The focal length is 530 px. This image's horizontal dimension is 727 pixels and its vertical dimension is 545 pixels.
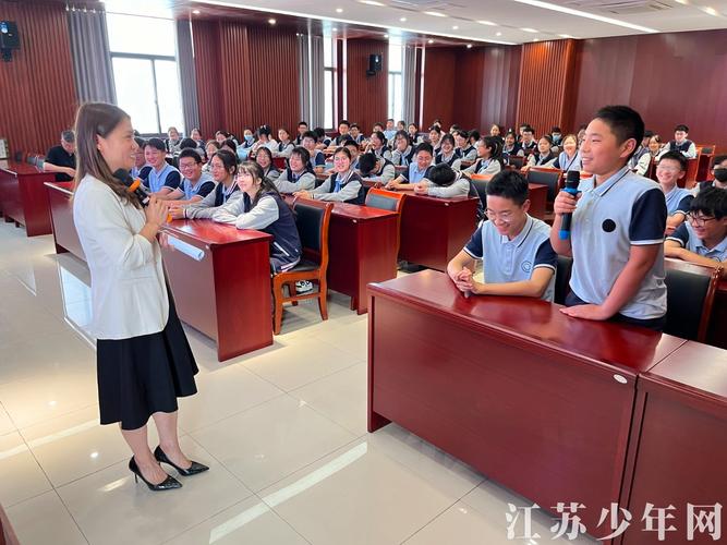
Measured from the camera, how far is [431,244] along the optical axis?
468 cm

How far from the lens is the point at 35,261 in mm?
5176

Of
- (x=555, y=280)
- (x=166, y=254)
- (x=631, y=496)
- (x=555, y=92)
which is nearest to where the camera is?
(x=631, y=496)

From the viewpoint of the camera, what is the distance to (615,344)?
1.60 m

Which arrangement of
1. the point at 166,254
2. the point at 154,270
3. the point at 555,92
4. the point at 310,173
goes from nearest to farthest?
the point at 154,270, the point at 166,254, the point at 310,173, the point at 555,92

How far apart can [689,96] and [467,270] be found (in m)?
11.3

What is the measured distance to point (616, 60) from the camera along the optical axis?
37.6 feet

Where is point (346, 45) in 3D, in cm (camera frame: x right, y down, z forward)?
(-39, -506, 1178)

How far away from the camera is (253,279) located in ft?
10.4

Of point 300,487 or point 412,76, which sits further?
point 412,76

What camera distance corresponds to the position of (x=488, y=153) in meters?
6.16

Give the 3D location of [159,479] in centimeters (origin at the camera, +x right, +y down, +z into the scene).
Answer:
(-79, 80, 205)

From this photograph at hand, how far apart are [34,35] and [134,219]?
26.0 feet

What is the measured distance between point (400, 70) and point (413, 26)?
12.1 ft

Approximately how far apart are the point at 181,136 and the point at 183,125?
288 millimetres

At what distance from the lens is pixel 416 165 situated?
5398 millimetres

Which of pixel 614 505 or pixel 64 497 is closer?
pixel 614 505

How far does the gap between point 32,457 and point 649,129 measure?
12463 mm

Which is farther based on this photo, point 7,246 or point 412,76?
point 412,76

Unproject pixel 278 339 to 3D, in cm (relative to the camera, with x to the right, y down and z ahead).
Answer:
(-56, 44, 348)

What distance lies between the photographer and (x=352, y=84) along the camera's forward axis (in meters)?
12.1

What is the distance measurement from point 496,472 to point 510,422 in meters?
0.24

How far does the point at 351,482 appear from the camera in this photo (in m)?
2.11
